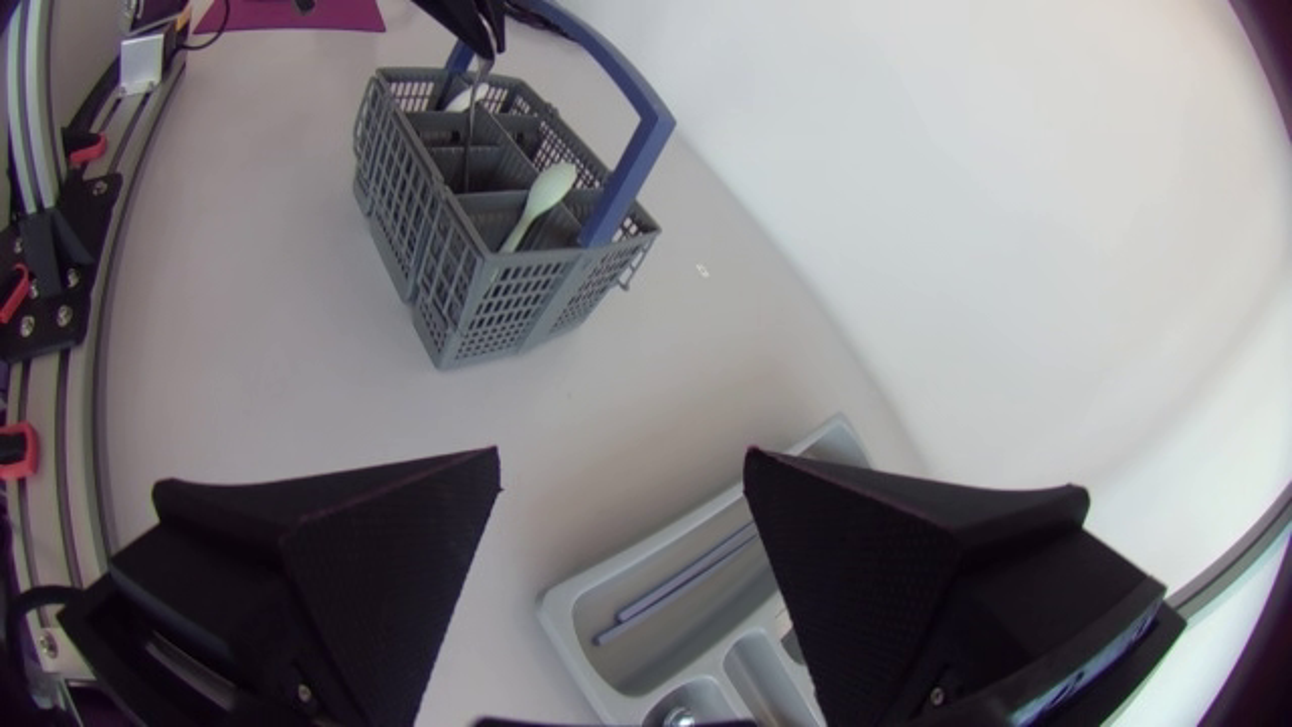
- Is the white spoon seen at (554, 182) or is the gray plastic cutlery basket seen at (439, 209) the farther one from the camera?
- the white spoon
